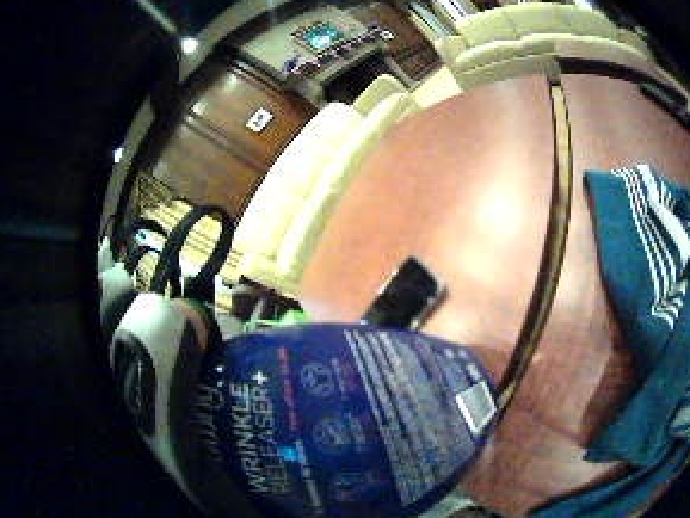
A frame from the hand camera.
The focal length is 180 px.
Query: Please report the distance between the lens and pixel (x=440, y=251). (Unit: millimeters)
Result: ~220 millimeters
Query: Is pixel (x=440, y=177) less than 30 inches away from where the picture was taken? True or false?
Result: True
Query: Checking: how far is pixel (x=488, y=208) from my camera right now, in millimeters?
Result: ~177 millimeters
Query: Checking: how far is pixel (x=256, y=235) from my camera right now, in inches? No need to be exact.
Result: ~43 inches
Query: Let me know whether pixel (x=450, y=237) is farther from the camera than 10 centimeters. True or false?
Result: True
